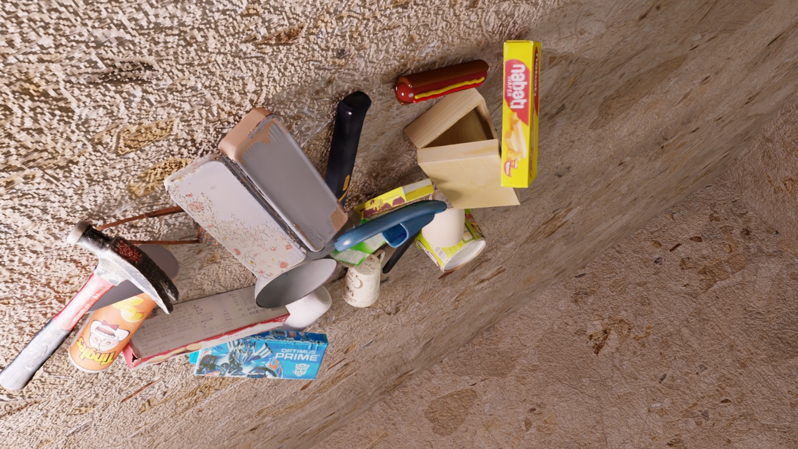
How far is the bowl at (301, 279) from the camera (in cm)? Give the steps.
Edge pixels: (254, 297), (336, 268)
Real span across the view ≈ 14.6 cm
Span in pixels = √((336 − 254)² + (297 − 268)²) = 87 px
Focal length ≈ 570 px
Depth = focal length × real span ÷ span in pixels = 570 × 14.6 ÷ 87 = 95.7 cm
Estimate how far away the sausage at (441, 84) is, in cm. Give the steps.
Edge pixels: (395, 92), (487, 71)
Real span across the view ≈ 12.9 cm
Span in pixels = √((487 − 395)² + (92 − 71)²) = 94 px
Depth = focal length × real span ÷ span in pixels = 570 × 12.9 ÷ 94 = 78.2 cm
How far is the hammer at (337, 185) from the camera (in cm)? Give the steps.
Edge pixels: (355, 91), (326, 256)
Real span across the view ≈ 24.3 cm
Span in pixels = √((355 − 326)² + (256 − 91)²) = 168 px
Depth = focal length × real span ÷ span in pixels = 570 × 24.3 ÷ 168 = 82.4 cm
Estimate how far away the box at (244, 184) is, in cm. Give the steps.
Edge pixels: (229, 131), (327, 254)
Real span across the view ≈ 19.4 cm
Span in pixels = √((327 − 229)² + (254 − 131)²) = 157 px
Depth = focal length × real span ÷ span in pixels = 570 × 19.4 ÷ 157 = 70.4 cm
